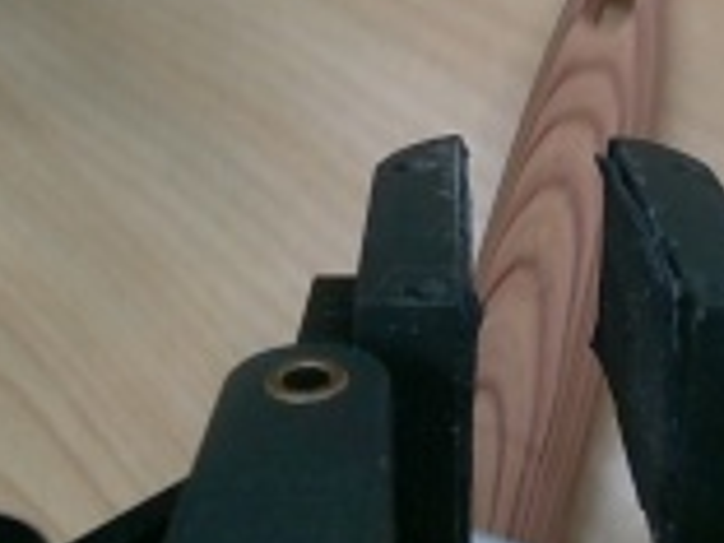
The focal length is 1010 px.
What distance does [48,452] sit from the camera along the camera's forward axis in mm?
174

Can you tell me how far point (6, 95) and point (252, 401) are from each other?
17.3 centimetres

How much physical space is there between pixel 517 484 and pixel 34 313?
0.331 feet

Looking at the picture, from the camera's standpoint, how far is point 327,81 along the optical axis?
7.85 inches

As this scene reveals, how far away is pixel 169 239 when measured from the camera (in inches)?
7.49

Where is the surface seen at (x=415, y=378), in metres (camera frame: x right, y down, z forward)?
(0.004, 0.008, 0.079)

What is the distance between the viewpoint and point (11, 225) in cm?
20.3

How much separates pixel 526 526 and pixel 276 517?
7.4 centimetres

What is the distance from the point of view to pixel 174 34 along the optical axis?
0.219m

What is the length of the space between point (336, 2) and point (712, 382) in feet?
0.506

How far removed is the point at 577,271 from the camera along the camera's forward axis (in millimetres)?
143

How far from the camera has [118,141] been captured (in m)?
0.207

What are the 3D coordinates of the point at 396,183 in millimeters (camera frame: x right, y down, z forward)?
(4, -8, 96)

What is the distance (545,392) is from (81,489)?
0.078m

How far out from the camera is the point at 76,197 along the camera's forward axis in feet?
0.663

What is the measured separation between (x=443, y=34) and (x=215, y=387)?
0.267 ft

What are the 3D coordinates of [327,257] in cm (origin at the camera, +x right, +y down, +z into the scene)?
(-0.5, -0.3, 17.8)

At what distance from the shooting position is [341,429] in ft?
0.224
